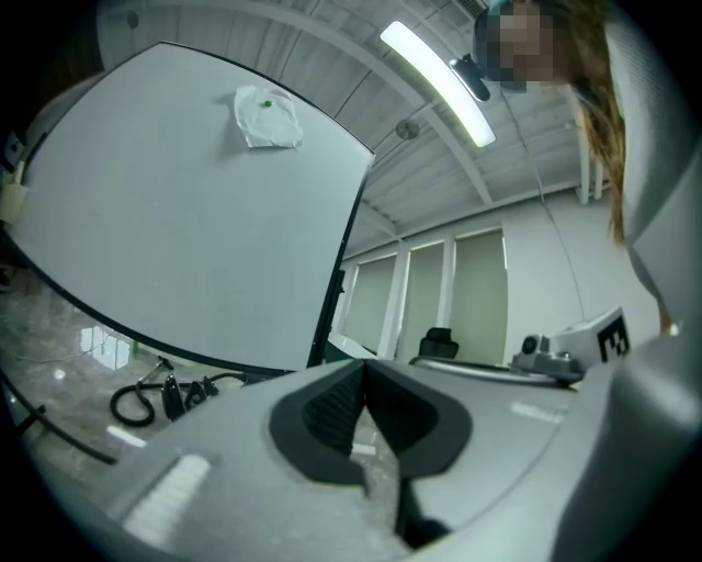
From the viewpoint, the spot at pixel x=355, y=131 is farther than the spot at pixel x=230, y=220 by approximately 107 cm.
The camera is separated from the spot at pixel x=434, y=209 by 221 cm.
Comparing how far the spot at pixel x=248, y=237 and the spot at pixel x=295, y=213 are from the camera, the farther is the spot at pixel x=295, y=213.
The camera is separated from the spot at pixel x=283, y=366 by 36 cm.
Taking depth into account, the spot at pixel x=248, y=237 and the spot at pixel x=434, y=209 are 253 cm apart.
